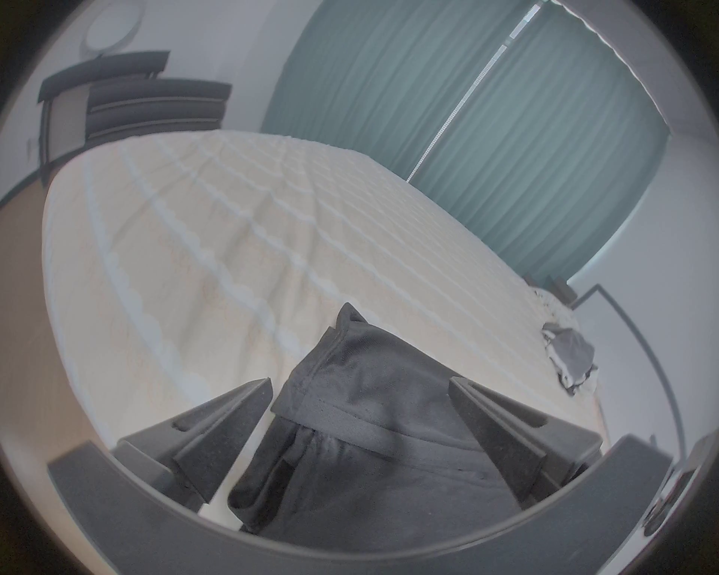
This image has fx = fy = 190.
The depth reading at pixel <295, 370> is 12.9 cm.
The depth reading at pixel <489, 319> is 36.2 cm.
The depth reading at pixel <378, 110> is 118.5 cm.
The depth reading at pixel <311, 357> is 13.9 cm.
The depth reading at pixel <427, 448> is 11.7 cm.
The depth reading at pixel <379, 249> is 31.4 cm.
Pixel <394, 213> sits 49.3 cm from the camera.
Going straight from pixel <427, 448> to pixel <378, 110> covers 185.3 cm.
